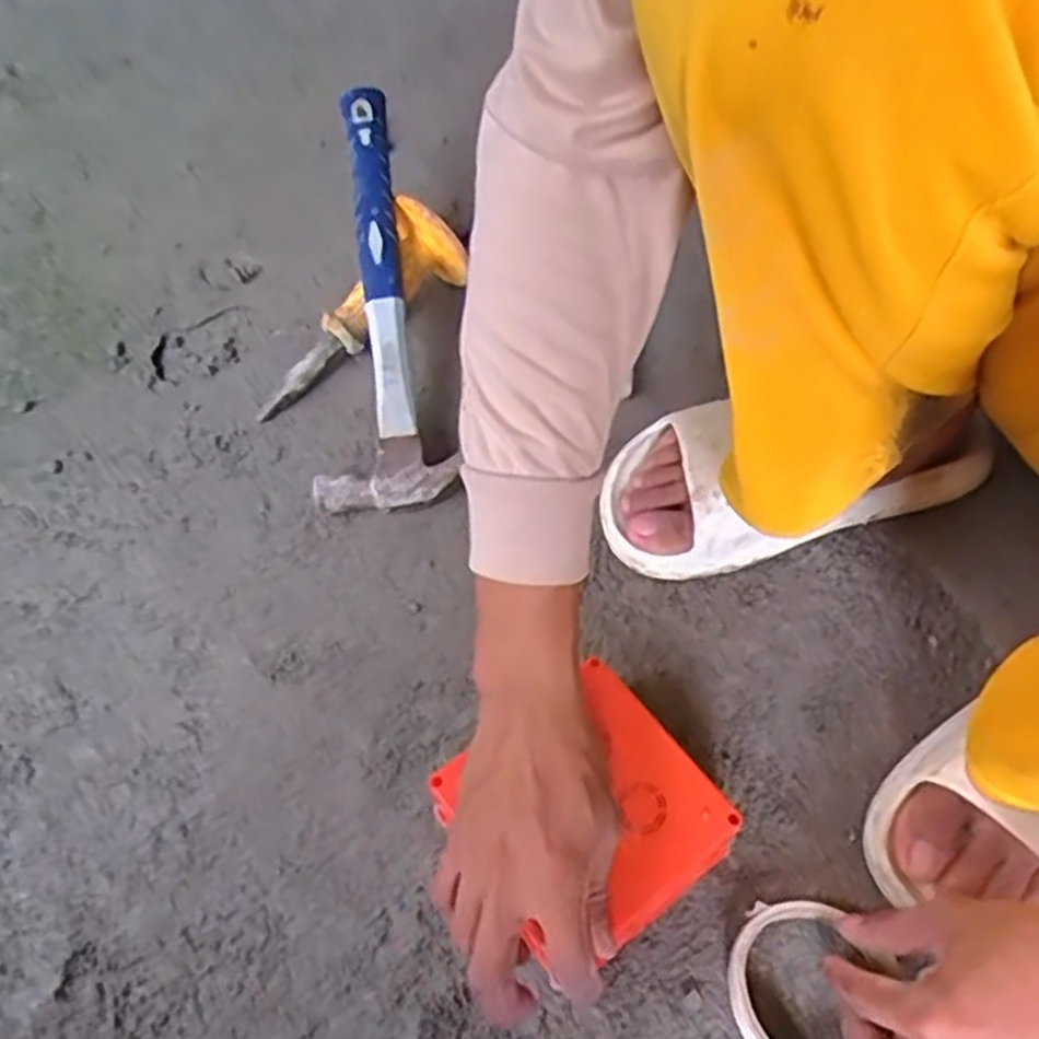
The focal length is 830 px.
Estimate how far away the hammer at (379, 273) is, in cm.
61.1
